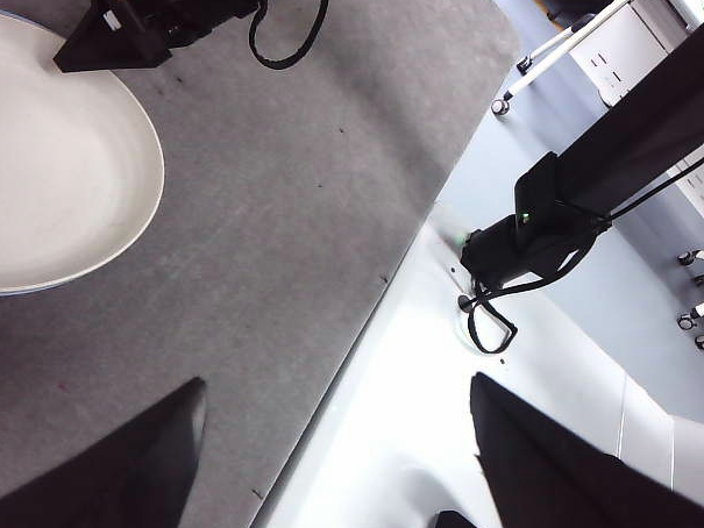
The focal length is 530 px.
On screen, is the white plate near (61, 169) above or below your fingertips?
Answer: In the photo, the white plate near (61, 169) is above the fingertips.
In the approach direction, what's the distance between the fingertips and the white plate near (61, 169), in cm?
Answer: Estimated 24.2 centimetres.
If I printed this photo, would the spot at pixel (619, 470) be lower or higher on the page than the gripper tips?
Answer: In the photo, the spot at pixel (619, 470) appears lower than the gripper tips.
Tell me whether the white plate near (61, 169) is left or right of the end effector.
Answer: Hmm, left.
